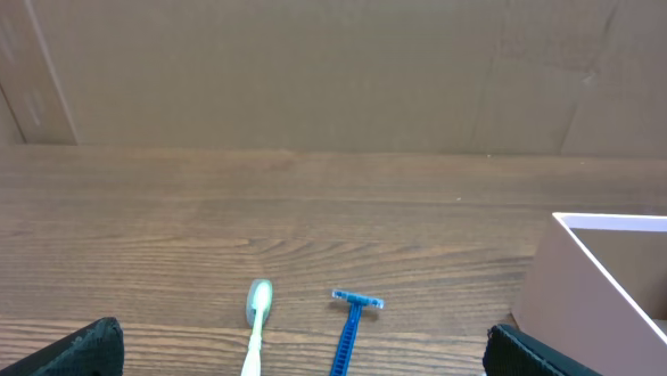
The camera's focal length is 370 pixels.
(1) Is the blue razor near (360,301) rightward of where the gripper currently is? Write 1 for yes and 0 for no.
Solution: 1
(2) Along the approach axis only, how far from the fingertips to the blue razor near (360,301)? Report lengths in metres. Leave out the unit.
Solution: 0.173
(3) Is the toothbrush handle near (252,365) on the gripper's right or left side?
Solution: left
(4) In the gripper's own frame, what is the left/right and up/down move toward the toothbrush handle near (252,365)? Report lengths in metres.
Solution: 0.038 to the left / 0.141 down
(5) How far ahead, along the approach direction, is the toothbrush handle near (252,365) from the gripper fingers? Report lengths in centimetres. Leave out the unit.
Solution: 11.2
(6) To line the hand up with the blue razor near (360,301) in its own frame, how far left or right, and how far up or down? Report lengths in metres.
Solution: 0.044 to the right / 0.135 down
